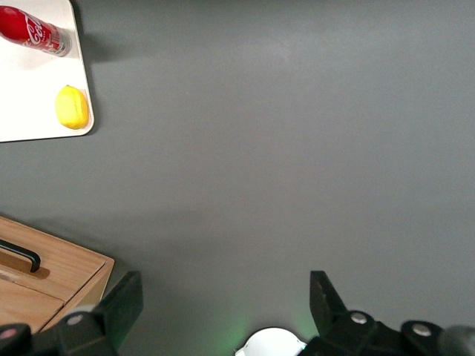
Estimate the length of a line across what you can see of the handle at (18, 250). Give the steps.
Actual size ≈ 7.2 cm
Edge pixels: (7, 241), (39, 267)
Size in pixels = √((39 − 7)² + (267 − 241)²) = 41 px
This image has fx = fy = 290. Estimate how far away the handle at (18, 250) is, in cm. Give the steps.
Depth = focal length × actual size ÷ size in pixels = 290 × 7.2 ÷ 41 = 50.9 cm
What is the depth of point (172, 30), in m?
0.557
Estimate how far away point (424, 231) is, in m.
0.655
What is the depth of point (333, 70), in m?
0.577
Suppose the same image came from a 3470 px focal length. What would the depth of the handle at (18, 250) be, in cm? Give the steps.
Depth = focal length × actual size ÷ size in pixels = 3470 × 7.2 ÷ 41 = 609.4 cm
